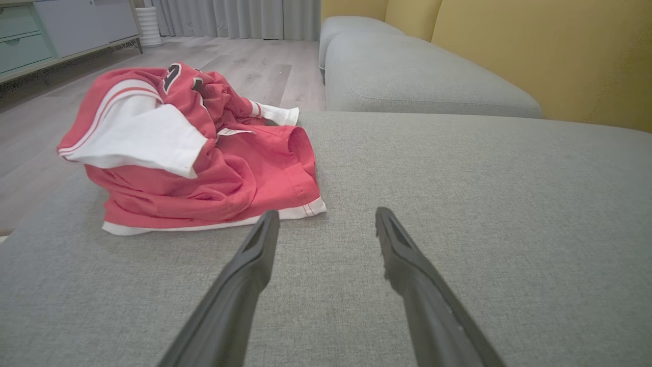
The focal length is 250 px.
Measured from the camera, the surface at (184, 97) sits behind the garment at (188, 153) by 0.047 m.
Measured point to point, the surface at (531, 37) and the garment at (188, 153) are 1.042 m apart.
Seen from the camera, the surface at (527, 152) lies at a depth of 0.313 m.
